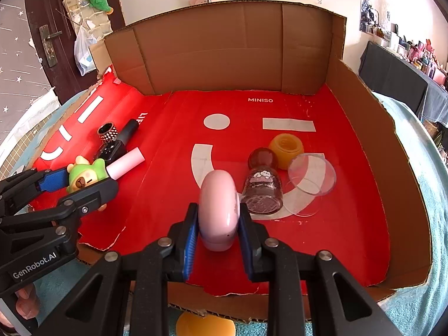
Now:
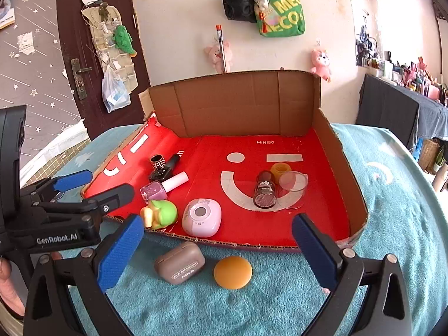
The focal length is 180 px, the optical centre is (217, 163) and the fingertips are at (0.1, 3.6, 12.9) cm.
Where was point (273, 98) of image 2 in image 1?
[273, 39]
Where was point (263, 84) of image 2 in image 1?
[259, 19]
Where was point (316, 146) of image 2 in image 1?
[335, 112]
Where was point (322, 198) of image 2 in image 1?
[348, 197]
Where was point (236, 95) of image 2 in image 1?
[219, 34]
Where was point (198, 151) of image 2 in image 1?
[164, 114]
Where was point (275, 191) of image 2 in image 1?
[278, 186]
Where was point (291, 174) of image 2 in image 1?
[303, 157]
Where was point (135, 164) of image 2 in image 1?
[83, 138]
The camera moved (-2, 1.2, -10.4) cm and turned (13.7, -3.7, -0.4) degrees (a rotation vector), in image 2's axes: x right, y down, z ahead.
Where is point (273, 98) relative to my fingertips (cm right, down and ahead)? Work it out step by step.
Match in image 1: (273, 39)
Lens distortion: too large to triangulate
Estimated depth ≈ 31.8 cm
Right of the camera ≈ 10.8 cm
Down from the camera ≈ -12.4 cm
From the fingertips = (right, down, depth) - fingertips = (10.8, -12.4, 31.8) - (0.1, 3.6, 12.9) = (10.7, -16.0, 18.9) cm
Between the fingers? no
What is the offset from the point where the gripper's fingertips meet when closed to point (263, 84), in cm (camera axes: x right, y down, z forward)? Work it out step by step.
Match in image 1: (259, 19)
Lens distortion: too large to triangulate
Estimated depth ≈ 30.7 cm
Right of the camera ≈ 8.7 cm
Down from the camera ≈ -14.7 cm
From the fingertips = (right, down, depth) - fingertips = (8.7, -14.7, 30.7) - (0.1, 3.6, 12.9) = (8.6, -18.3, 17.8) cm
Between the fingers? no
